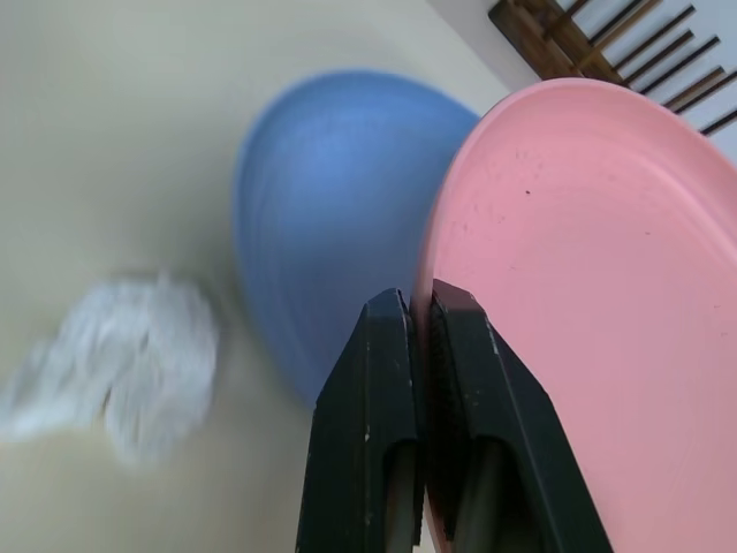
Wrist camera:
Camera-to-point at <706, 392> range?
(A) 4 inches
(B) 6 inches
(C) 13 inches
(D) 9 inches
B
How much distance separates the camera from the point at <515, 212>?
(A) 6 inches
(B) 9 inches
A
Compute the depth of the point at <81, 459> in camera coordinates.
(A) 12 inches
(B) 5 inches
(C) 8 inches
B
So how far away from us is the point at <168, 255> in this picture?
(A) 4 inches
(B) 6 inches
B
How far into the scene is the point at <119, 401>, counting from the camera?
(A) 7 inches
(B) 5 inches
B
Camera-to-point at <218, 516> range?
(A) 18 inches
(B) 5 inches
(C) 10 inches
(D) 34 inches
B
